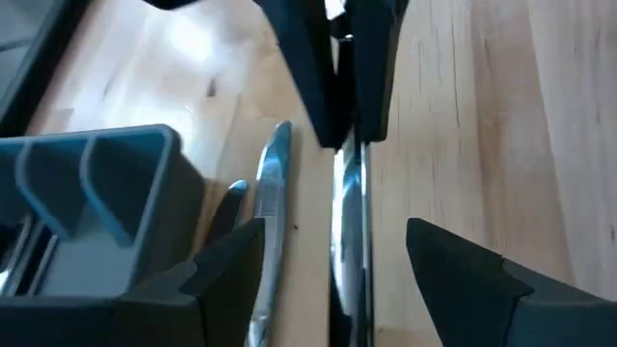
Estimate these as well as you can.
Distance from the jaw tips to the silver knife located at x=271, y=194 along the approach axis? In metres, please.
0.067
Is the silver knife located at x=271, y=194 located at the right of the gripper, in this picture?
No
